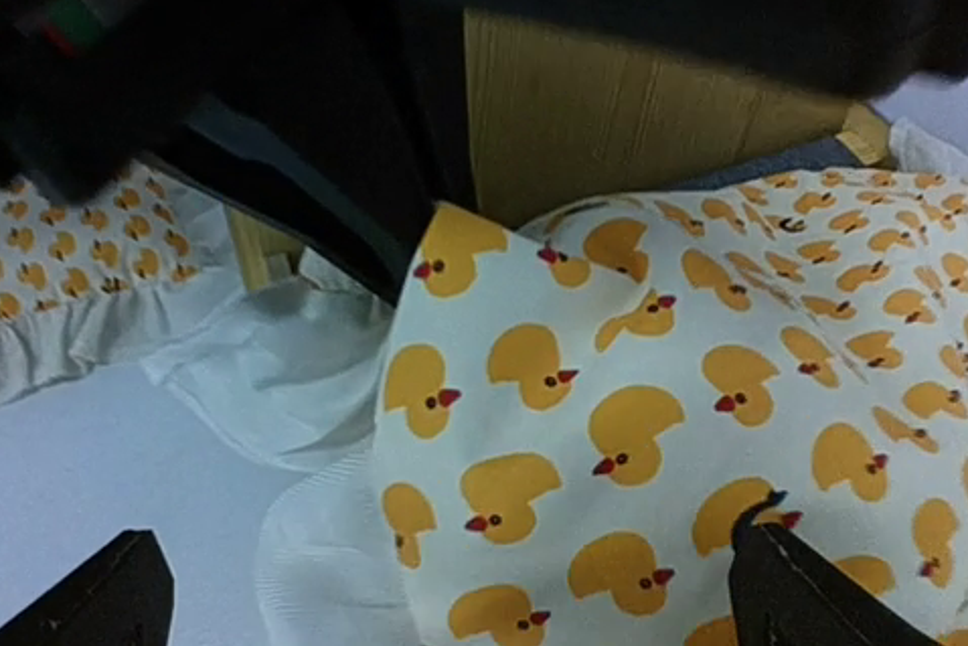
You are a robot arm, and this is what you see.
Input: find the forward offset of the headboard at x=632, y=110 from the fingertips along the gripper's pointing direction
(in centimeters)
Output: 24.3 cm forward.
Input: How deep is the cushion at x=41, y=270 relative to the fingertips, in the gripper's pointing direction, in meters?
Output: Roughly 0.227 m ahead of the tips.
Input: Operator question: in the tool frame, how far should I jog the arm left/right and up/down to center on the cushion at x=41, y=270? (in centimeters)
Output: Go 22.1 cm left and 8.2 cm down.
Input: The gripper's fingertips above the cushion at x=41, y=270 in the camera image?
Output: No.
